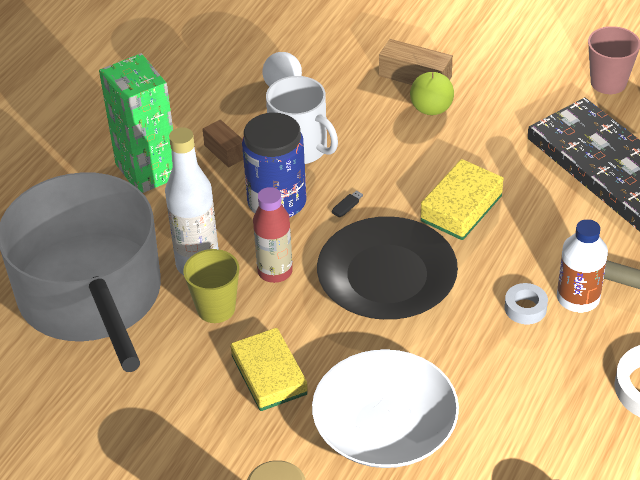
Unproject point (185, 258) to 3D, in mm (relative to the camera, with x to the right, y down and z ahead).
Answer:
(-179, 25, 1959)

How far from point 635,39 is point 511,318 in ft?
1.748

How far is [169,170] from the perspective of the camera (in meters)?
2.100

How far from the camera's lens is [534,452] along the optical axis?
1771 millimetres

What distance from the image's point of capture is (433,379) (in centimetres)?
181.9

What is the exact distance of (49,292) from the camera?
72.67 inches

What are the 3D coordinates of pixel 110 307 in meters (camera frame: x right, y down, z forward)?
(-0.253, 0.082, 1.783)

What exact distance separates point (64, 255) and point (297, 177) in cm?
33.6

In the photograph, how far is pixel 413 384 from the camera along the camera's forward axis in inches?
72.10

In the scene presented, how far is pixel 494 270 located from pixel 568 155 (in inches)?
9.06

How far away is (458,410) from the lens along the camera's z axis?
1769 mm

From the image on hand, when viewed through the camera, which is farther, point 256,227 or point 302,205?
point 302,205

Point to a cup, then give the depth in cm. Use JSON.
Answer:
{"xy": [213, 284], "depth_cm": 194.7}

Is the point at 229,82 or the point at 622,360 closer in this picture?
the point at 622,360

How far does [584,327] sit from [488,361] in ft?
0.454

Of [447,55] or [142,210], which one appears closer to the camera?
[142,210]

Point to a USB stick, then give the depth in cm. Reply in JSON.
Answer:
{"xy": [347, 204], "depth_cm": 206.2}

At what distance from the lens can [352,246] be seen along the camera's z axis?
2.004m

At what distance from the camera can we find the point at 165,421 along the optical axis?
5.969ft
